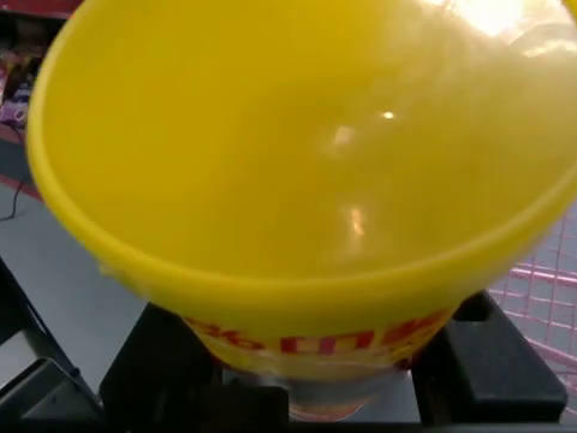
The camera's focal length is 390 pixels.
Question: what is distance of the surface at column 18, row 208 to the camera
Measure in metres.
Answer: 1.429 metres.

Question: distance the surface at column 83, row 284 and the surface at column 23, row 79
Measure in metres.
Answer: 0.627 metres.

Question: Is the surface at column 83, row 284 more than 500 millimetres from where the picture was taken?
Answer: Yes.

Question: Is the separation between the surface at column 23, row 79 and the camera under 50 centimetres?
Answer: No.

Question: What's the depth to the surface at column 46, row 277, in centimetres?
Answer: 128.6 centimetres.

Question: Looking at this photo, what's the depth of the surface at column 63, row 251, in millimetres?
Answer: 1314 millimetres.

